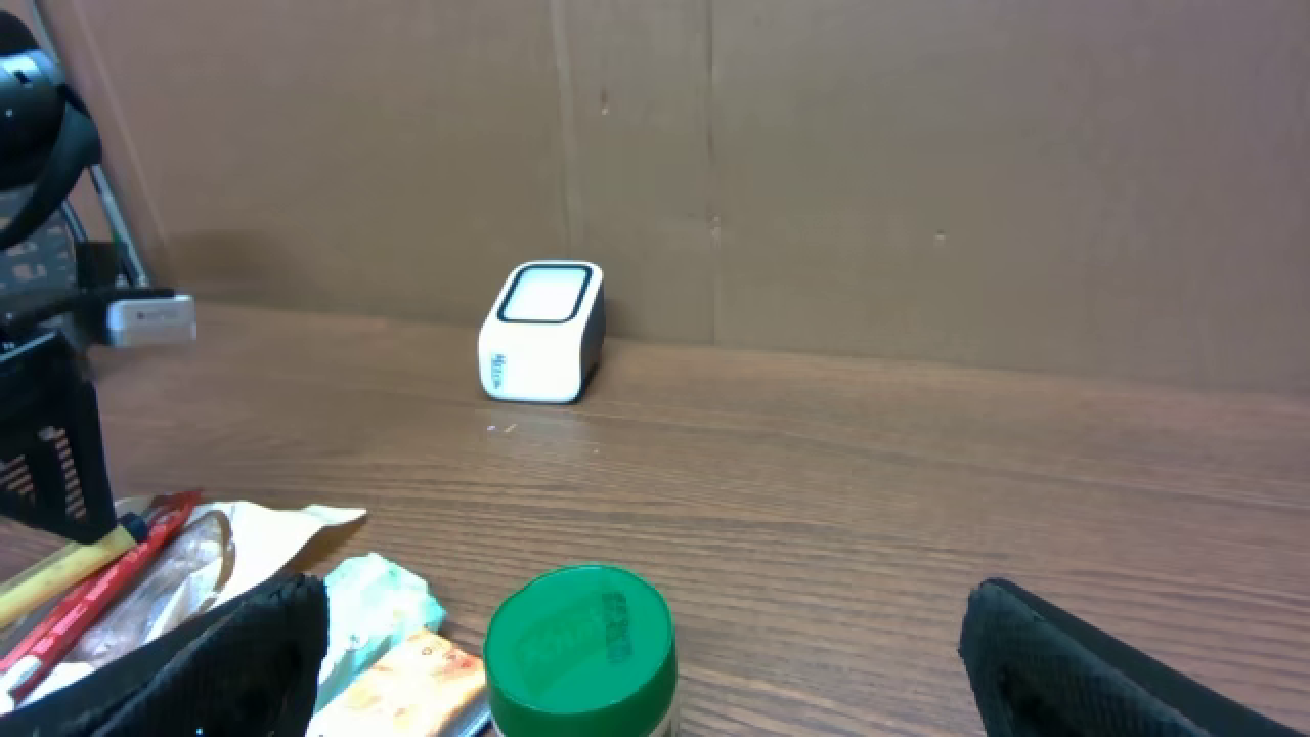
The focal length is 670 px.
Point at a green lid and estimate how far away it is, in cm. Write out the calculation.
Position in the image: (580, 656)
Opposite edges: (484, 651), (674, 651)
Apparent size = 674 - 484 = 190 px
True size: about 6.4 cm
Depth = focal length * true size / apparent size = 670 * 6.4 / 190 = 22.6 cm
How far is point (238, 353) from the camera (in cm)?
70.8
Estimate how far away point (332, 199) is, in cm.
76.4
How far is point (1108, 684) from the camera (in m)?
0.07
